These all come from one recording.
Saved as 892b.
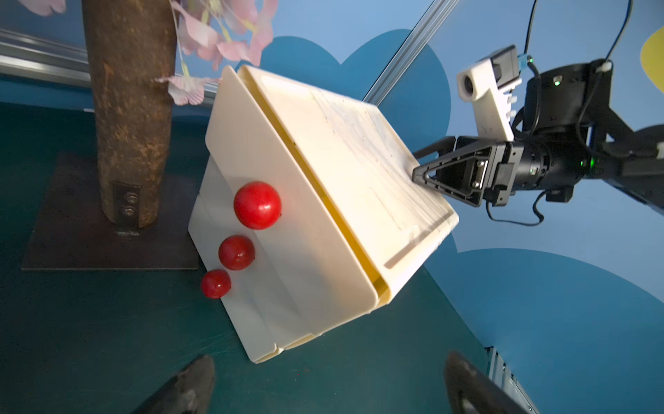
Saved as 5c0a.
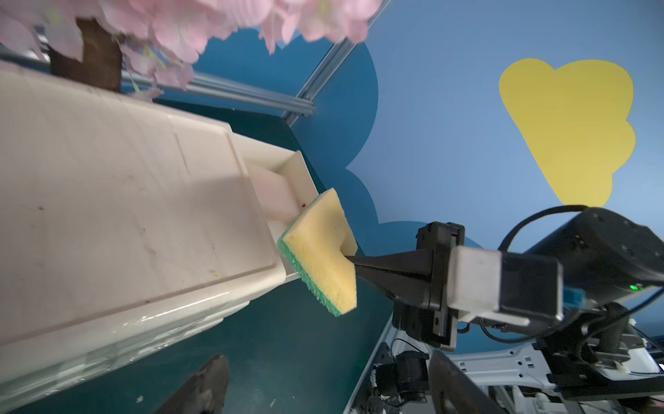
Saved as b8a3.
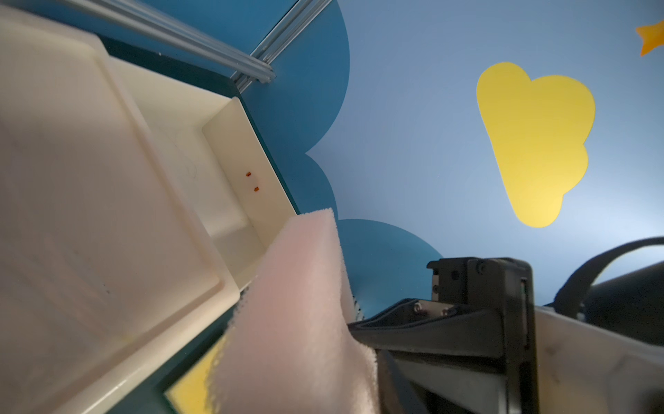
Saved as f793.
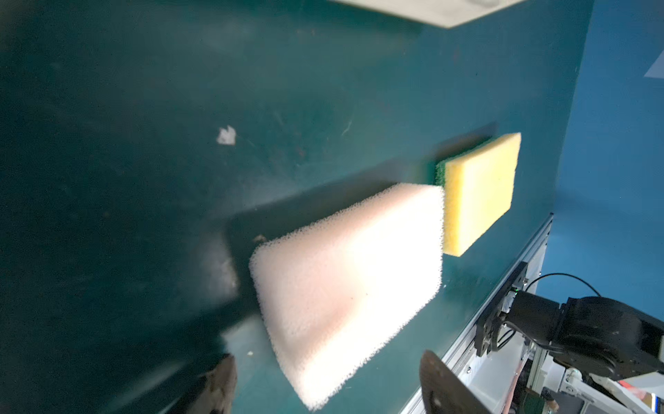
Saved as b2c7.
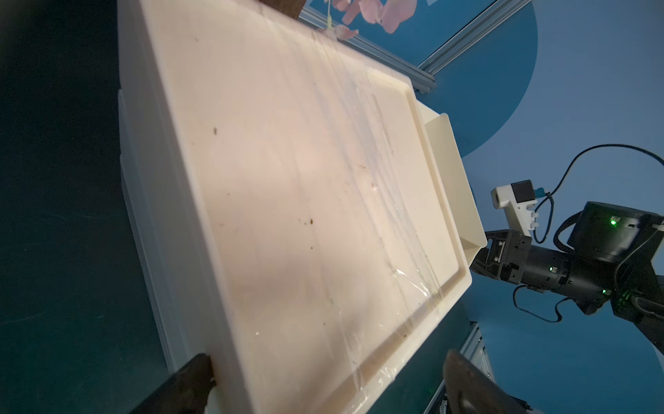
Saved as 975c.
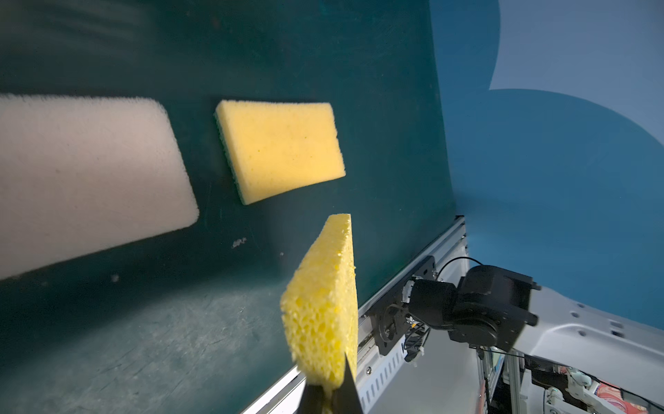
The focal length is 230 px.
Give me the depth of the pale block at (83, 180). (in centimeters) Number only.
11.4
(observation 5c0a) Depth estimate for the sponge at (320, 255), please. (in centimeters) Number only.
16.7
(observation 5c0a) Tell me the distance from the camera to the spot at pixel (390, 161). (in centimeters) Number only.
69.1
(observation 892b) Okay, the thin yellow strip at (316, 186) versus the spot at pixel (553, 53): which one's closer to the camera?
thin yellow strip at (316, 186)
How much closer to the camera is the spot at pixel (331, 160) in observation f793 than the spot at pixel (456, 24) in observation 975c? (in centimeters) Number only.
33.2
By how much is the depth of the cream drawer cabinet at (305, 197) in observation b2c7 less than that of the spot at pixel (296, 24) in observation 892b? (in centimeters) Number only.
31.6
